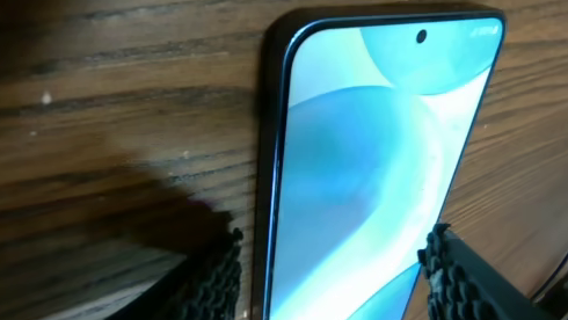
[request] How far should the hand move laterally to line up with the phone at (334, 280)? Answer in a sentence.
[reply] The sideways correction needed to align the end effector with the phone at (334, 280) is 0.006 meters right.
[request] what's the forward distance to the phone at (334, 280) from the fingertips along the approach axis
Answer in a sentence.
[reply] The remaining forward travel before the fingers are even with the phone at (334, 280) is 0.014 meters.
